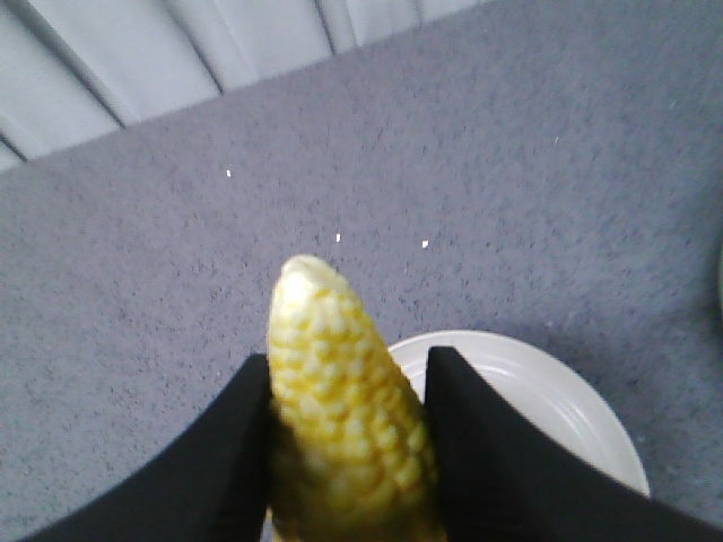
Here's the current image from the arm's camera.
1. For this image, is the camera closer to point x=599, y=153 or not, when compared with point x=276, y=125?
yes
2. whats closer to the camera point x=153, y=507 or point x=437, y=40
point x=153, y=507
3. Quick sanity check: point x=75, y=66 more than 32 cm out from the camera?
yes
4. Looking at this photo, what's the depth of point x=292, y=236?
48.8 cm
